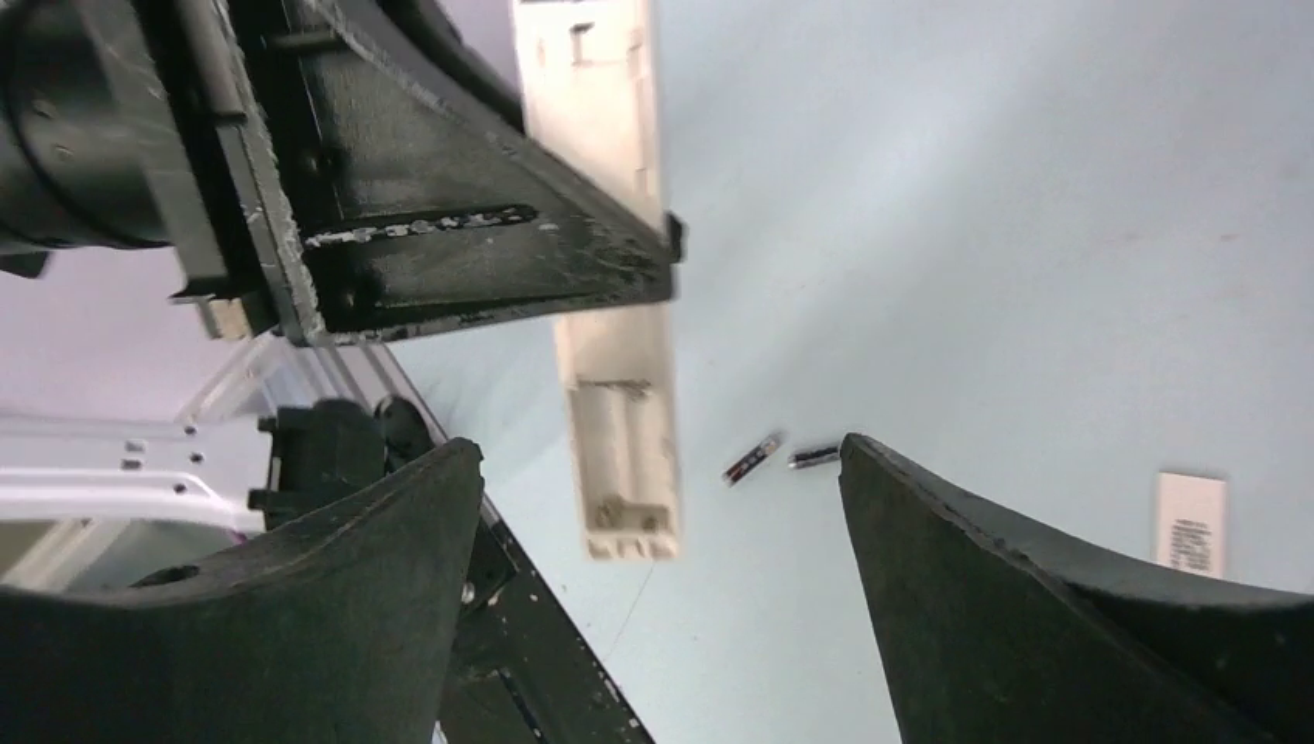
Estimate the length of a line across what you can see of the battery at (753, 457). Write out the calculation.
True size ≈ 4.6 cm
Edge pixels: (726, 480), (780, 436)
Apparent size = √((780 - 726)² + (480 - 436)²) = 70 px
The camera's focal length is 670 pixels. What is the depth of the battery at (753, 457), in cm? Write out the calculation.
Depth = focal length × true size / apparent size = 670 × 4.6 / 70 = 44.0 cm
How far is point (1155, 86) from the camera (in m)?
0.43
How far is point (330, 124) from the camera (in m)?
0.14
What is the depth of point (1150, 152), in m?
0.42
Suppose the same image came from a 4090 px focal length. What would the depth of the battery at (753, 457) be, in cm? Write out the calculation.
Depth = focal length × true size / apparent size = 4090 × 4.6 / 70 = 268.8 cm
